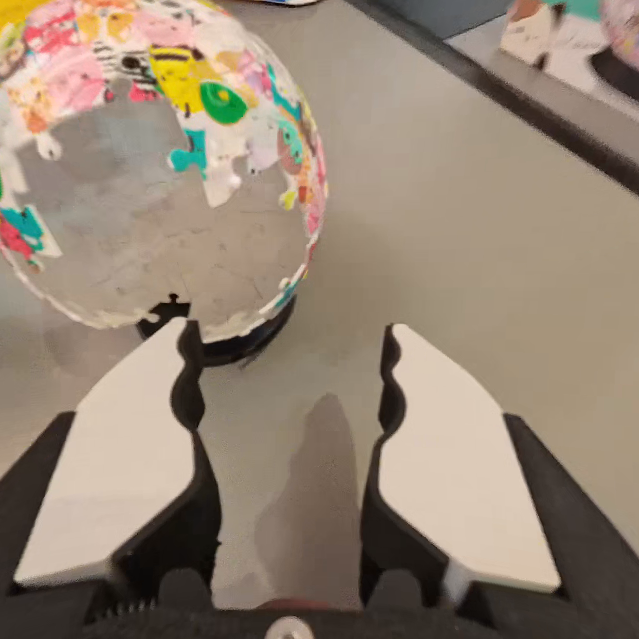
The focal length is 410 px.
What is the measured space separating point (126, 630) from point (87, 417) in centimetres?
4.8

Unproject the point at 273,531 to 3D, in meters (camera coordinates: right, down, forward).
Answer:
(-0.020, 0.089, 0.163)

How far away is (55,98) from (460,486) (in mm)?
132

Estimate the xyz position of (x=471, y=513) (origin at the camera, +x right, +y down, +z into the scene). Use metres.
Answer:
(0.025, 0.033, 0.068)

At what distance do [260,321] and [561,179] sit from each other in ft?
0.703

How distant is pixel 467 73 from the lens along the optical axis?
335 millimetres

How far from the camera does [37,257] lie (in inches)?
4.97

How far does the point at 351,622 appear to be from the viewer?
48 millimetres

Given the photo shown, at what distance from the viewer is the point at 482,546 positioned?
0.205 feet

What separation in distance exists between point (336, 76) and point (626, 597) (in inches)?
14.28

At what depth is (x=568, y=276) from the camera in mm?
230

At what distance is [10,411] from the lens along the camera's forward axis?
19.4 centimetres

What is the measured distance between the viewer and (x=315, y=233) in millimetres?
157

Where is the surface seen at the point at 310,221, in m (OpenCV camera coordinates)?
(-0.004, -0.033, 0.150)

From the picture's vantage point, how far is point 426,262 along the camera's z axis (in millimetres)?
238

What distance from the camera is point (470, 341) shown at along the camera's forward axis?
0.689 ft
